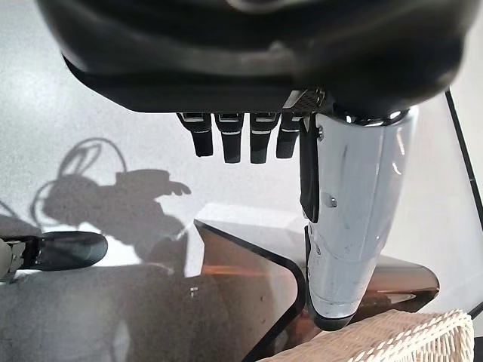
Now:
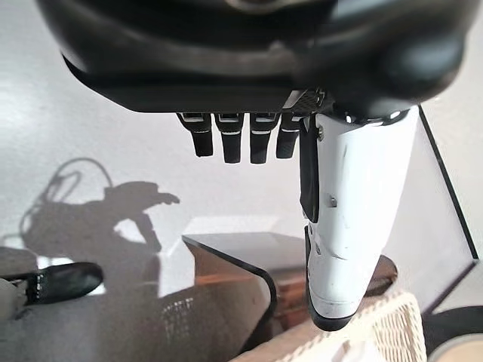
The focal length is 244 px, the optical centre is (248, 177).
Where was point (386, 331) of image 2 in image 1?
[427, 355]
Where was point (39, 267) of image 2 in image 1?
[42, 231]
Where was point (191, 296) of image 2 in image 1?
[196, 284]
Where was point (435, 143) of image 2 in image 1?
[469, 160]
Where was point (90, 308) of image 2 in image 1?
[89, 281]
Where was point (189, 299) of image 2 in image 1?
[194, 288]
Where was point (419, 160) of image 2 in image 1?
[451, 176]
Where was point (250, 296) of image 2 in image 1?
[258, 294]
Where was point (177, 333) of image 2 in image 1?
[177, 323]
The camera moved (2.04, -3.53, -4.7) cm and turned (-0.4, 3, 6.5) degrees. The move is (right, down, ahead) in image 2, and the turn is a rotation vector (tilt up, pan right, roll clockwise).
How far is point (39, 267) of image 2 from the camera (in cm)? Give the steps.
Same point in image 1: (42, 231)
Lens distortion: small
Corrected for the turn = (42, 231) rotated by (0.4, -3, -6.5) degrees = (27, 256)
Disparity in x = 27 - 39 = -12 px
Pixels from centre = 27 - 248 = -221 px
Depth = (focal length × move right - pixels from centre × move ahead) / disparity = (244 × 2.04 - (-221) × (-4.7)) / (-12) = (497.76 - 1038.7) / (-12) = -540.94 / (-12) = 45.1 cm
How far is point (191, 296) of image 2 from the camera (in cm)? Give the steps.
Same point in image 1: (196, 284)
Lens distortion: small
Corrected for the turn = (196, 284) rotated by (0.4, -3, -6.5) degrees = (195, 289)
Disparity in y = 289 - 296 = -7 px, too small to triangulate
Depth ≈ 57.0 cm
